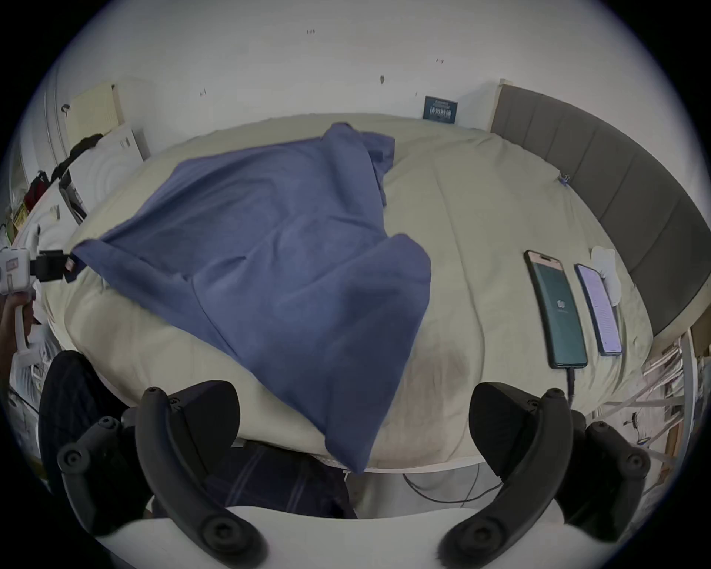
| camera depth of the spot at (285, 278) | 20.1 centimetres |
| camera depth of the spot at (286, 315) | 18.0 centimetres |
| camera depth of the spot at (396, 271) | 20.6 centimetres |
| camera depth of the spot at (230, 267) | 20.5 centimetres |
| camera depth of the spot at (420, 450) | 12.0 centimetres |
